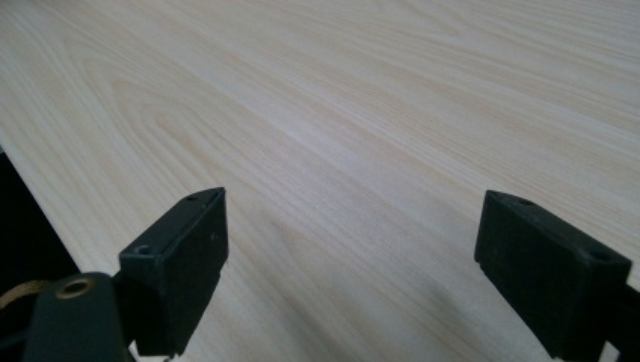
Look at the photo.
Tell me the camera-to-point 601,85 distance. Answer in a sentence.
I'd say 0.169 m.
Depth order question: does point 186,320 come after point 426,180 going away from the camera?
no
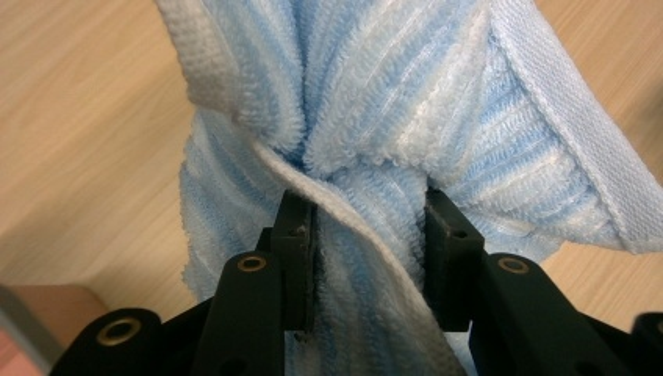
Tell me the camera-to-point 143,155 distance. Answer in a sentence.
I'd say 0.265 m.
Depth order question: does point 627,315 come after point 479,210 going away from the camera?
yes
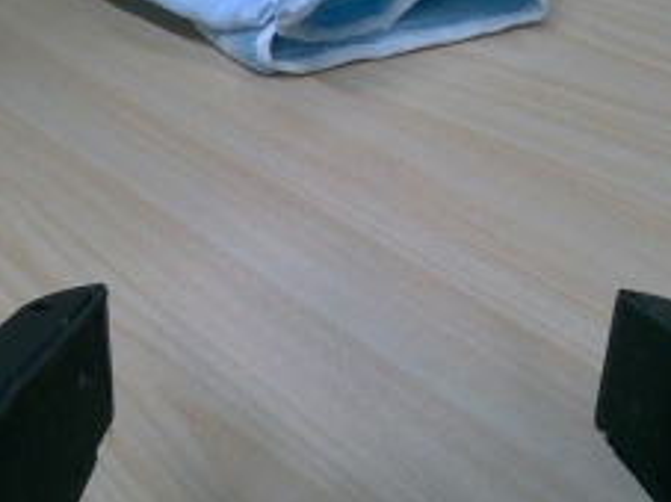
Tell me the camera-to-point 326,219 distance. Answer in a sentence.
I'd say 0.178 m.
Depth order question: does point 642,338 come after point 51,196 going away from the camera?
no
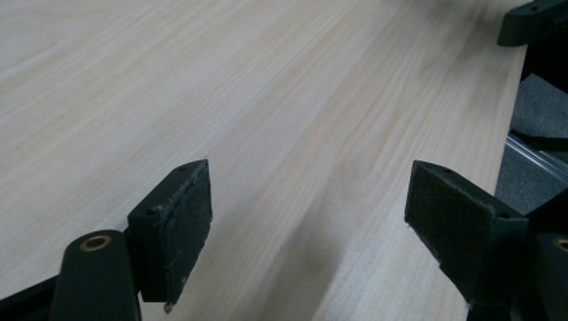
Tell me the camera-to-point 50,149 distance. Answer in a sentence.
I'd say 0.119 m.
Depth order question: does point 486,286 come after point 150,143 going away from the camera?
no
